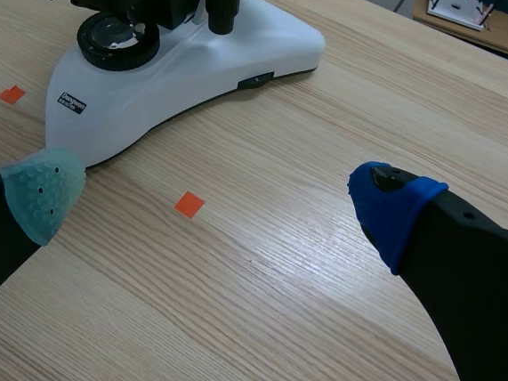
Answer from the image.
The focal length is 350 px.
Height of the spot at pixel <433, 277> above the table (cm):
20.1
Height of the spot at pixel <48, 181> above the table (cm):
19.1
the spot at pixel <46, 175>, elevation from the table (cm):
19.3
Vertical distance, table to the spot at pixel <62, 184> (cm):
18.7
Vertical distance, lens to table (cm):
28.1
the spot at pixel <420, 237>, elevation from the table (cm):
20.2
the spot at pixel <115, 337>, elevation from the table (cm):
0.0
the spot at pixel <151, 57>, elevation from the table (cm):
7.8
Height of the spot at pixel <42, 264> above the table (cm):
0.0
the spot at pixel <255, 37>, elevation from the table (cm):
5.4
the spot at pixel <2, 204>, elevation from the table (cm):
19.9
